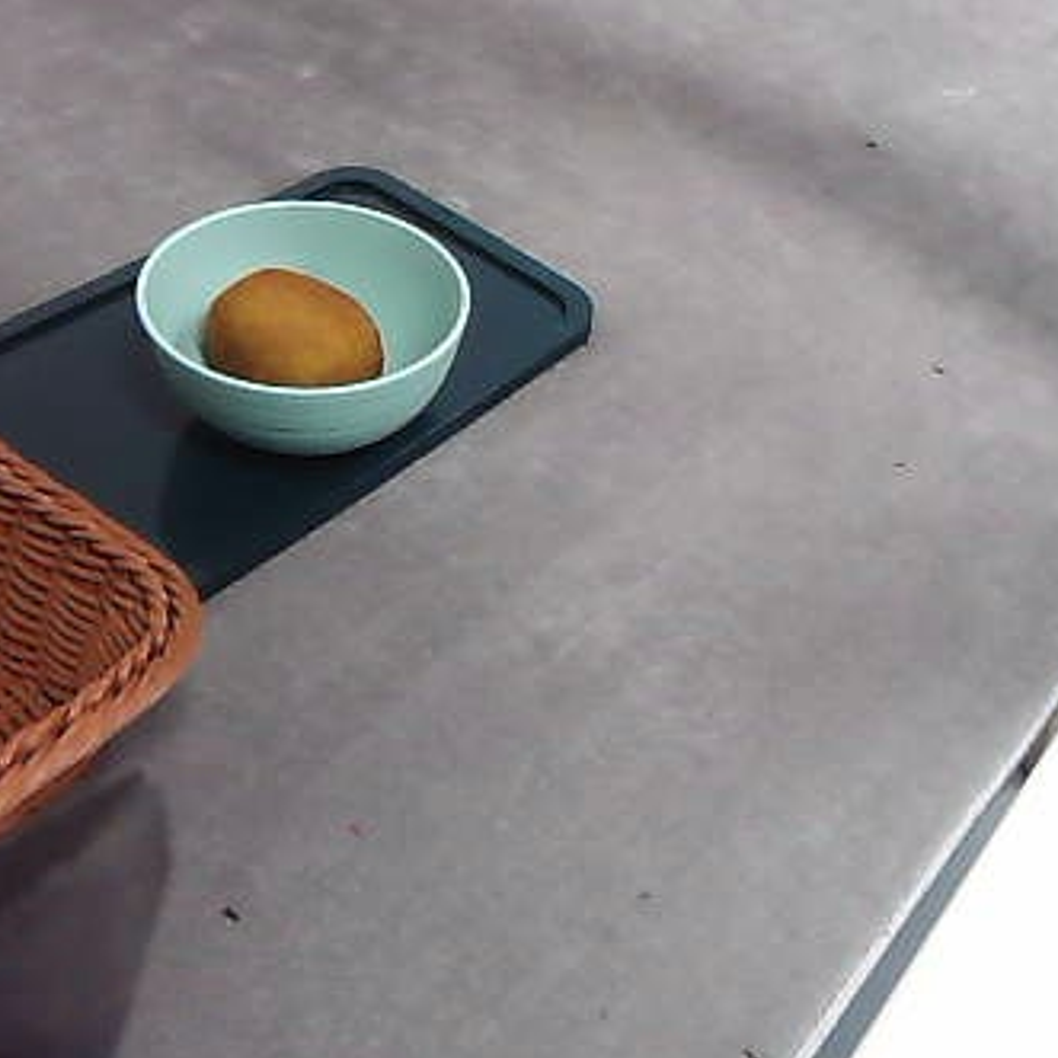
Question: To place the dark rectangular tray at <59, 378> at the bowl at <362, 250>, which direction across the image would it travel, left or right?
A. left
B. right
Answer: B. right

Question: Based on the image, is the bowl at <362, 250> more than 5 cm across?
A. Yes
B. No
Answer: A. Yes

